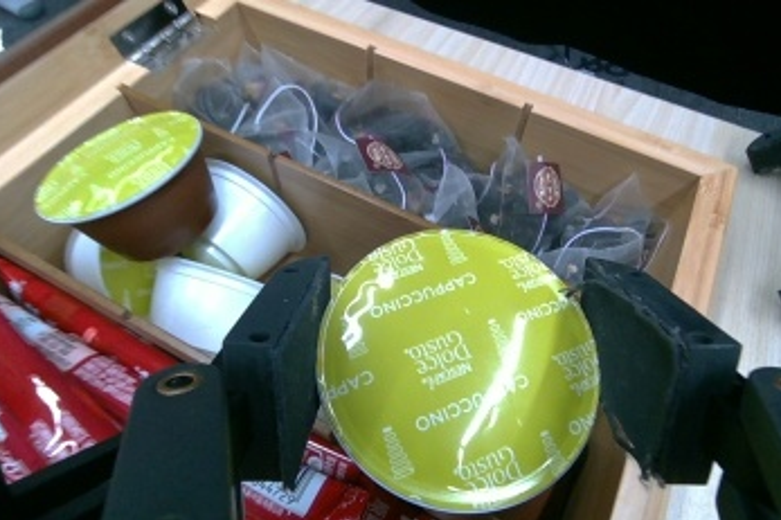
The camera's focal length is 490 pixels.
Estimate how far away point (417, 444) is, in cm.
7.9
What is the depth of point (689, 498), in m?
0.188
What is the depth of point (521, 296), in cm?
8.9
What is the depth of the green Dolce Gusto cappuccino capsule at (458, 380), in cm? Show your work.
Actual span ~ 5.0 cm
Endpoints: (458, 230), (458, 512)
Span in the image = 512 - 230 = 282 px
Depth = focal length * actual span / span in the image = 490 * 5.0 / 282 = 8.7 cm
